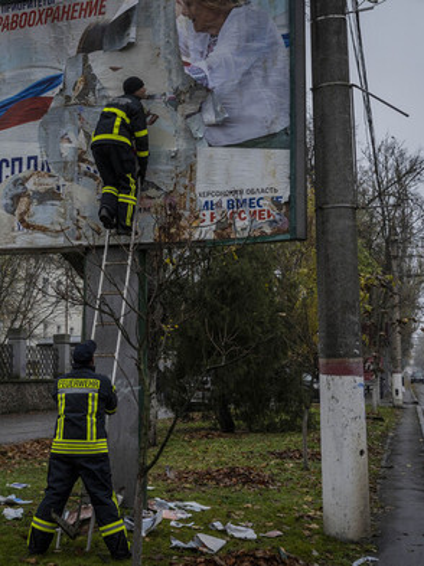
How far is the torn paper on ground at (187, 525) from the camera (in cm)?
753.1
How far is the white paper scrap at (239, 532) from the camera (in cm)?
721.9
